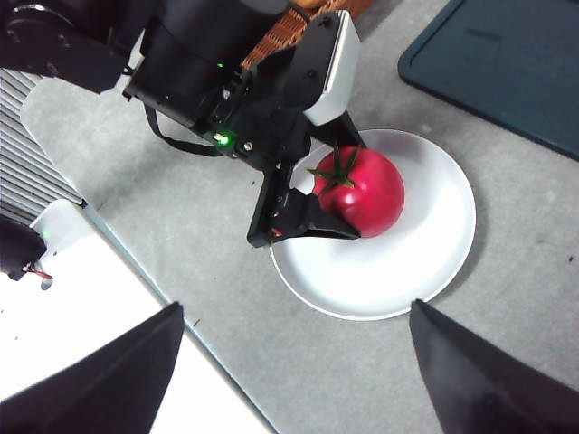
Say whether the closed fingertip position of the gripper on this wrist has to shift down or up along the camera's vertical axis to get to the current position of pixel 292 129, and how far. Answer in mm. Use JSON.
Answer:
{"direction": "up", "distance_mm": 86}

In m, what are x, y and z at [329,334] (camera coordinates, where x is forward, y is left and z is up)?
(0.354, -0.029, -0.103)

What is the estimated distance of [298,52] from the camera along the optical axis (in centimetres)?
24.8

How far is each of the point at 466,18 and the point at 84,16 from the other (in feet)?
1.242

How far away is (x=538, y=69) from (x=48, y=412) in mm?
443

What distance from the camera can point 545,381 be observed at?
7.8 cm

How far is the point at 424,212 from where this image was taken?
1.192 ft

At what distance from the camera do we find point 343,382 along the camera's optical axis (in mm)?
335

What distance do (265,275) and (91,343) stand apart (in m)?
0.209

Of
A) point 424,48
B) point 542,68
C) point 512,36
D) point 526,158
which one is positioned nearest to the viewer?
point 526,158

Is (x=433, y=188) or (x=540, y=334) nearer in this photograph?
(x=540, y=334)

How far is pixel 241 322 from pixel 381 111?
10.13 inches

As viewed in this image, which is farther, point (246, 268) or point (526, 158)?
point (246, 268)

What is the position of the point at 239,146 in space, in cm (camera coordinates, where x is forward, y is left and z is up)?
(27.1, 3.8, 4.6)

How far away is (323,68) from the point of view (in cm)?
23.3

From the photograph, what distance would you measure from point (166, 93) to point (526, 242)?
291 mm

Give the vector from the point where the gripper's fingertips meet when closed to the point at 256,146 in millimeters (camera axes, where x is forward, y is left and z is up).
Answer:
(149, 28, 76)

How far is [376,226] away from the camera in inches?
12.86

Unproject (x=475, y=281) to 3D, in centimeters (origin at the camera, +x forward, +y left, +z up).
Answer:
(33.1, -14.4, -5.3)

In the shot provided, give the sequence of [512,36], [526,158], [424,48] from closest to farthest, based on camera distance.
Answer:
[526,158], [512,36], [424,48]

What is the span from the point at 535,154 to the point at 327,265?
0.205 m

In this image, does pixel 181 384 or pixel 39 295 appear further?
pixel 39 295

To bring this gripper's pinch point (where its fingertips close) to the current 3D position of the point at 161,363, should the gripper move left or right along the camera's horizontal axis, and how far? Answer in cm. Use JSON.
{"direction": "left", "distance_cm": 3.6}

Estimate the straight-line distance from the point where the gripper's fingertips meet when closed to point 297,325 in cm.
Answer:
25.4

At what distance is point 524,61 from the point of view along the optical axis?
38.9cm

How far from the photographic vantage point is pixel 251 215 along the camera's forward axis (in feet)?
1.424

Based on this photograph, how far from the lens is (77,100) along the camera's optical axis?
63.5 cm
